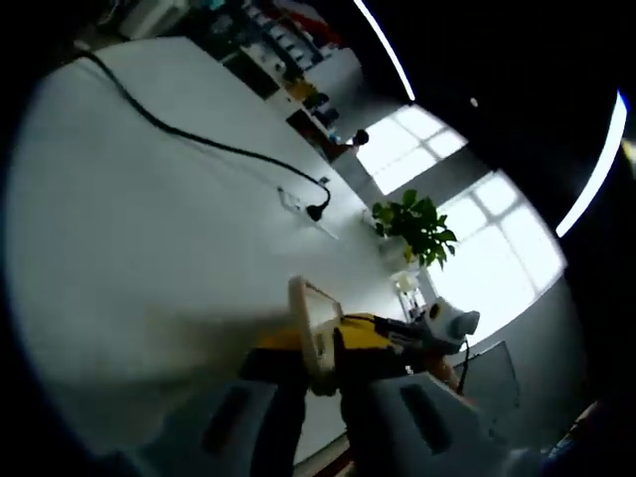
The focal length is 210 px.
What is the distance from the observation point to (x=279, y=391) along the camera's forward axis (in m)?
0.061

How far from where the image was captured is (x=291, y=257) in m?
0.279

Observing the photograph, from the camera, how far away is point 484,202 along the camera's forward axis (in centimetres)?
213.6

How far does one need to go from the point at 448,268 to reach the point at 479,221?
76.1 cm

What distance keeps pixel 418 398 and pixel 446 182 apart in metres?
3.126

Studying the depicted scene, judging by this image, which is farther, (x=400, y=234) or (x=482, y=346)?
(x=482, y=346)

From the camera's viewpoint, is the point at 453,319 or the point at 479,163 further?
the point at 479,163

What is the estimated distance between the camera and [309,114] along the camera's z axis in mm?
2579

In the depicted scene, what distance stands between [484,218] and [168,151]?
9.636ft

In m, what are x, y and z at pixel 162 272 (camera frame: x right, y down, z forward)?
(-0.116, 0.027, 0.114)

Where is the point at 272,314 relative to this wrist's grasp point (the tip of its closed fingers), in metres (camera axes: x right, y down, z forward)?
(-0.048, 0.028, 0.066)

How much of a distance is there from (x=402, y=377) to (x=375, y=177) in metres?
3.539

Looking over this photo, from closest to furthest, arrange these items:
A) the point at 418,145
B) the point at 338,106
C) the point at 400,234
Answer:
1. the point at 400,234
2. the point at 418,145
3. the point at 338,106

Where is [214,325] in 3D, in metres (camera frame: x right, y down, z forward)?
(-0.083, 0.068, 0.129)

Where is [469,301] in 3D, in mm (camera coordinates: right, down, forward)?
(1673, 767, 1874)

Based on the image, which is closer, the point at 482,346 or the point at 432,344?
the point at 432,344

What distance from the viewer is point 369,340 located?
94 millimetres

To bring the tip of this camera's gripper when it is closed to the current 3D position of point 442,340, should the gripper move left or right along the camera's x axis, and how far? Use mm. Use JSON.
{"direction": "right", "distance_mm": 160}

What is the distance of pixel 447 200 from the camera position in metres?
2.452

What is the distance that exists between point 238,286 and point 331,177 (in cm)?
81.1

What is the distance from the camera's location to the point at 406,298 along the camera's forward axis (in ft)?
3.001

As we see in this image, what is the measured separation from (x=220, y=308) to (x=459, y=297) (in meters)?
2.549

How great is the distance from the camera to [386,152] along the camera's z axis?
134.22 inches

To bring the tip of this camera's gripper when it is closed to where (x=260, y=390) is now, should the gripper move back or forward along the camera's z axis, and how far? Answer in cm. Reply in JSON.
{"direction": "back", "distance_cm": 6.6}

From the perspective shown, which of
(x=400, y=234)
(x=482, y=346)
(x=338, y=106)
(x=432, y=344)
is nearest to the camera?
(x=432, y=344)

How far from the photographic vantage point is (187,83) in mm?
251

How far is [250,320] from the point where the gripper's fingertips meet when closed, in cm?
7.7
